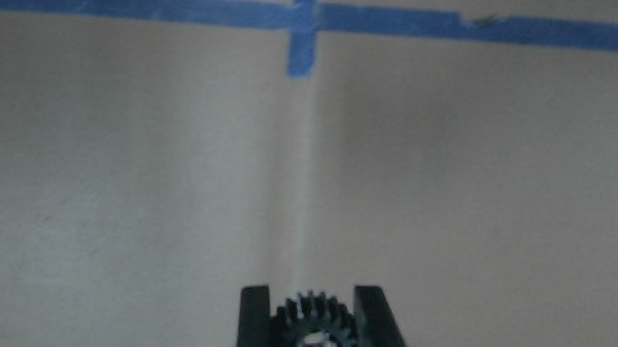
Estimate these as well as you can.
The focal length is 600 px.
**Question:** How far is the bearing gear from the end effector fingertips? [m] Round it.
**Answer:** 0.03

